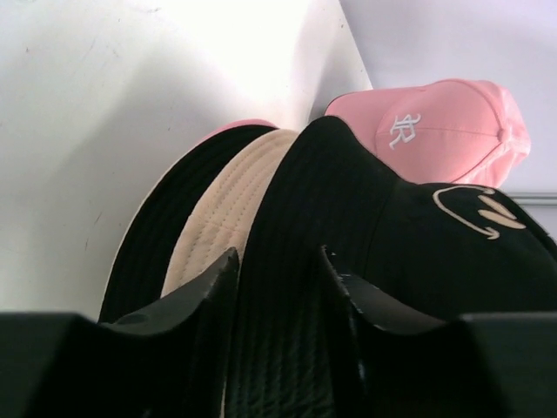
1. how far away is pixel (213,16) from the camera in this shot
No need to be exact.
33 cm
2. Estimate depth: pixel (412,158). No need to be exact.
42 cm
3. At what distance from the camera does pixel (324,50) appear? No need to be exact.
53 cm
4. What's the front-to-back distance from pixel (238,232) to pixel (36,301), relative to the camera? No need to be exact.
5 cm
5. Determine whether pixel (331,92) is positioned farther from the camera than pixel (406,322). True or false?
true
